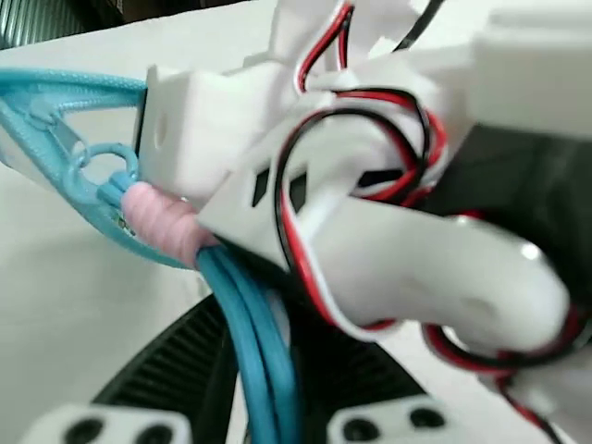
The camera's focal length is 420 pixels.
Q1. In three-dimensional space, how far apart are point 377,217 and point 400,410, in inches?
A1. Estimated: 1.5 inches.

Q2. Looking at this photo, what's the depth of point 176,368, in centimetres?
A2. Close to 9.0 centimetres.

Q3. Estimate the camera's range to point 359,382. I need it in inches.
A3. It's about 3.4 inches away.

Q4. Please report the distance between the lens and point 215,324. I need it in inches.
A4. It's about 4.3 inches away.

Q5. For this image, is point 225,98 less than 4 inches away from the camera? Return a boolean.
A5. False

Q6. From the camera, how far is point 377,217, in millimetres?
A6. Close to 91 millimetres.

